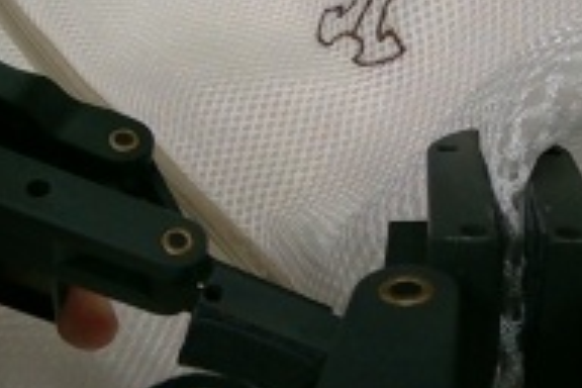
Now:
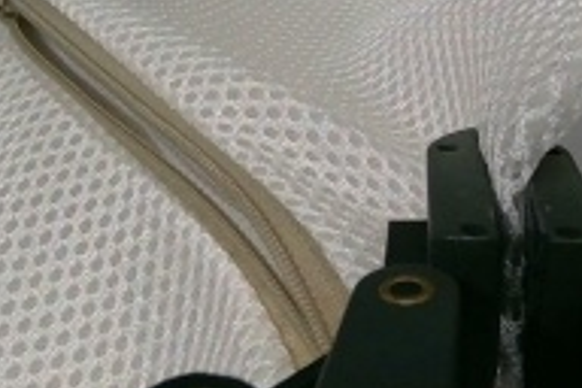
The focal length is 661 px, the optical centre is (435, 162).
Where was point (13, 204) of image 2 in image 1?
hidden
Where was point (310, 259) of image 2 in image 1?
hidden
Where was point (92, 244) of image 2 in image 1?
hidden
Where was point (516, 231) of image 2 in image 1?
on the gripper
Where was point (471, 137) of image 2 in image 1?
on the gripper
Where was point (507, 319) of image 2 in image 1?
on the gripper
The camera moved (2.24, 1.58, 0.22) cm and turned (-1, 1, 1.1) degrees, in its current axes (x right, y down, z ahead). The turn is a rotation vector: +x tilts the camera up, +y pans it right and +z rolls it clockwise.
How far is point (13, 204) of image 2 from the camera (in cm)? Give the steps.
In image 1: hidden, so can't triangulate
Depth ≈ 13.3 cm
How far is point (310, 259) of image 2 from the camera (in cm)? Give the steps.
In image 1: hidden, so can't triangulate
Depth ≈ 10.4 cm
